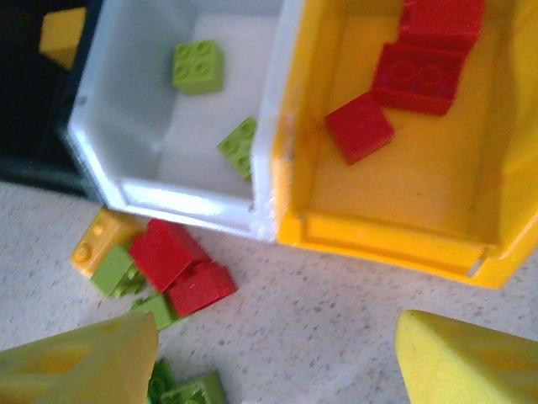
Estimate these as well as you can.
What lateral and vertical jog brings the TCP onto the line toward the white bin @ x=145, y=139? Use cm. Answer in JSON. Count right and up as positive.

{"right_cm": -9.2, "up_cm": 1.1}

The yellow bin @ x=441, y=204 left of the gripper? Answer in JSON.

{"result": false}

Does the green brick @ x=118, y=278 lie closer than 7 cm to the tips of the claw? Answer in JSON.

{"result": false}

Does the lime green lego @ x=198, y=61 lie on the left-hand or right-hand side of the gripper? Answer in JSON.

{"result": "left"}

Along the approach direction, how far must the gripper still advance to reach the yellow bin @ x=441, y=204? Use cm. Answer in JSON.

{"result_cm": 11.4}

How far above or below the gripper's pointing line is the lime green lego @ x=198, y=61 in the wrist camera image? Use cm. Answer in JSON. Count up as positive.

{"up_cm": 6.1}

